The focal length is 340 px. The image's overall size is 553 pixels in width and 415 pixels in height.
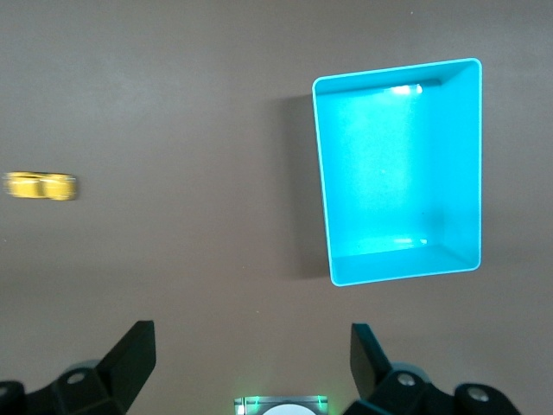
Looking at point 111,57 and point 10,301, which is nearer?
point 111,57

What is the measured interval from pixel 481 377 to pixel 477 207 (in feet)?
1.346

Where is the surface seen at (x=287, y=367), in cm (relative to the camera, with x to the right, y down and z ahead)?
(1.8, 33.0, 69.1)

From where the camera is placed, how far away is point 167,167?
23.76 inches

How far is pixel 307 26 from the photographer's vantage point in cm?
55.5

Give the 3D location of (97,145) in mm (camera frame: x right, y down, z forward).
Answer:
(-325, -113, 595)

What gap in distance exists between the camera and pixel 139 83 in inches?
22.56

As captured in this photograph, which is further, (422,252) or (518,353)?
(518,353)

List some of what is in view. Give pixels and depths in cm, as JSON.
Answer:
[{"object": "small yellow car", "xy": [41, 186], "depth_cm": 60.5}, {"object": "teal bin", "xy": [397, 173], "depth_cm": 60.6}]

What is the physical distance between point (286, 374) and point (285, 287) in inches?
7.78

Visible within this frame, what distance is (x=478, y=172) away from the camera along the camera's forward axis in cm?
51.0

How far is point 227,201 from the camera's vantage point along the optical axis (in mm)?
617

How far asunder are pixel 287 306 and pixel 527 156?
20.67 inches

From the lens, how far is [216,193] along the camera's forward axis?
2.013ft

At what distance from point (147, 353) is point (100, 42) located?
1.941 ft

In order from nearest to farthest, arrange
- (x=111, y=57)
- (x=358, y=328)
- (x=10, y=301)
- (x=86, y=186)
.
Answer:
1. (x=358, y=328)
2. (x=111, y=57)
3. (x=86, y=186)
4. (x=10, y=301)

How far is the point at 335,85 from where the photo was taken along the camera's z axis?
522 millimetres

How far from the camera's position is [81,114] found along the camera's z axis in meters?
0.584
